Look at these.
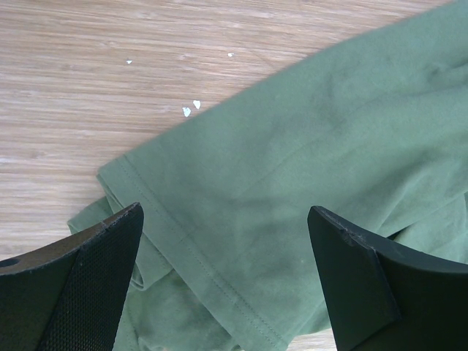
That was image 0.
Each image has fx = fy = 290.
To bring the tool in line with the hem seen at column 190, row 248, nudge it left.
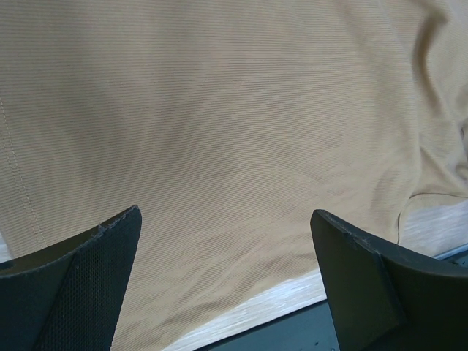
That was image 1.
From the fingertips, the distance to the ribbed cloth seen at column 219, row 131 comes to 7.2cm.
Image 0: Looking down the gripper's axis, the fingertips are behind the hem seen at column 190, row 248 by 1.6cm.
